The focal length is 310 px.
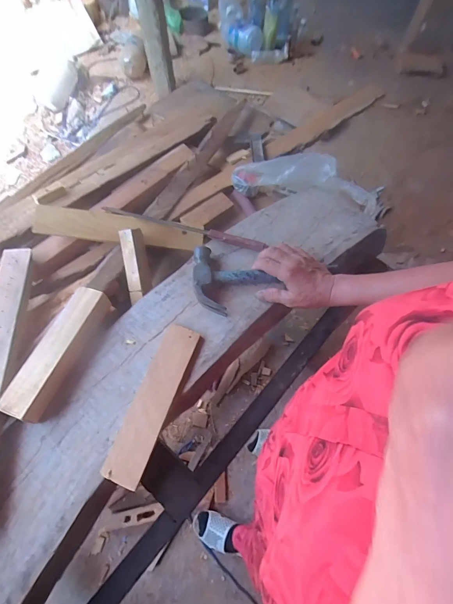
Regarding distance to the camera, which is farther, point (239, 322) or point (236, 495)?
point (236, 495)

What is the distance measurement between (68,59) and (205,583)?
2716mm

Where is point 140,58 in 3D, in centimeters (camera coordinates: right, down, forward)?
(-56.1, -158.5, 201.3)

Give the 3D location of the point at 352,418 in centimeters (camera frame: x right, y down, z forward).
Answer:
(8.3, 7.7, 20.5)

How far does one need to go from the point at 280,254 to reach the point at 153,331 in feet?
0.752

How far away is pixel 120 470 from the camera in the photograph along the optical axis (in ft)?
1.259

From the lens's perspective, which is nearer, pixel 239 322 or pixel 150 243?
pixel 239 322

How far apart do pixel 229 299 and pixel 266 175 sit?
295 millimetres

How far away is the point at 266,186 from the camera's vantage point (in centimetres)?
64.5

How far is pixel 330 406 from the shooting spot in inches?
9.10

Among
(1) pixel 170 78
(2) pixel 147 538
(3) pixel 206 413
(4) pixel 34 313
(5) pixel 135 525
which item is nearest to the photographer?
(2) pixel 147 538

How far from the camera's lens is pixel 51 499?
384mm

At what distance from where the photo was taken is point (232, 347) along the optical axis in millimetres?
473

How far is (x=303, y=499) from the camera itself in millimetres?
192

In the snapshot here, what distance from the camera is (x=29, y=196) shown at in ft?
1.905

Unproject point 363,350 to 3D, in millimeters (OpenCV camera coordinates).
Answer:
(101, 35, 226)

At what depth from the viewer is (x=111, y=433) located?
415 mm

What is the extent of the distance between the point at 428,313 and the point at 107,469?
39.7 cm

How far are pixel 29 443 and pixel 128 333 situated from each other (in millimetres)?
190

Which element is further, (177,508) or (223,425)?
(223,425)

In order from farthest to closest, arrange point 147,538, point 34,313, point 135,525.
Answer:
point 135,525, point 34,313, point 147,538

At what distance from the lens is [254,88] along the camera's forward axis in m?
1.984

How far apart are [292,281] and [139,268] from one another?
10.10 inches
